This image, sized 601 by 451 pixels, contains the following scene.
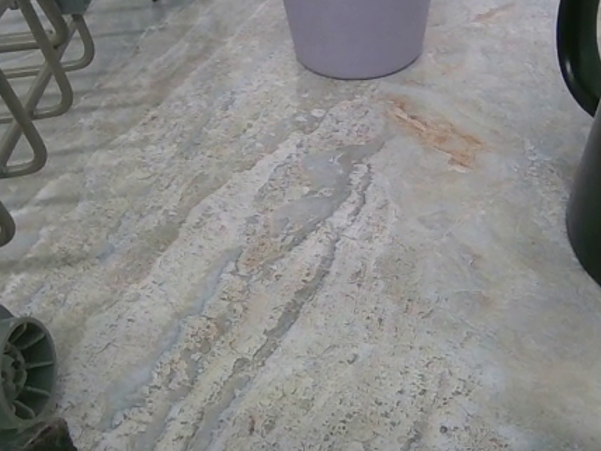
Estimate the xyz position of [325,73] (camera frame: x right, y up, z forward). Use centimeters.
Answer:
(1.1, 6.8, 25.0)

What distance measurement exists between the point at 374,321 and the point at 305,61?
5.64 inches

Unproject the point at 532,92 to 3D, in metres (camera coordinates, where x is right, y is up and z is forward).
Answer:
(0.098, 0.056, 0.227)

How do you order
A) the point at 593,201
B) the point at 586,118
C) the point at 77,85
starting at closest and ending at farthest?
the point at 593,201, the point at 586,118, the point at 77,85

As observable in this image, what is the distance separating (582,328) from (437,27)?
0.596 ft

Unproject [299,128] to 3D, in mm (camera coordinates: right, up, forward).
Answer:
(0, 39, 225)

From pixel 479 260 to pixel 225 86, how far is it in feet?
0.475

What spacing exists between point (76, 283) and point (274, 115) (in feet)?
0.342

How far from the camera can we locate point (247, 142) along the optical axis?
22.2 cm

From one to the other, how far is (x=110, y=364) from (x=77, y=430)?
0.064ft

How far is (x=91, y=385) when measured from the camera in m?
0.151

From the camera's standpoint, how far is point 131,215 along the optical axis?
19.8 centimetres

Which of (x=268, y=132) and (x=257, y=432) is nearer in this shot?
(x=257, y=432)

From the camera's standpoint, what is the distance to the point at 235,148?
220 mm

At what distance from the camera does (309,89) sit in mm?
245

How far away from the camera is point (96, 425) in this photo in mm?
142

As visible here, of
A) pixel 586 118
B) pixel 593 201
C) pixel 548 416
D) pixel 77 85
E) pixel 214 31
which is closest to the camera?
pixel 548 416

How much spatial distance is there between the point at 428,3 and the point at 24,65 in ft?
0.662

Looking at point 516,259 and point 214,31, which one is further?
point 214,31

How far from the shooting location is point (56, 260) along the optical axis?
0.612 feet

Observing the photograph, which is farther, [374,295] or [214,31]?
[214,31]

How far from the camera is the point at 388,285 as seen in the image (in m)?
0.164

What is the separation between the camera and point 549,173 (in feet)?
0.627
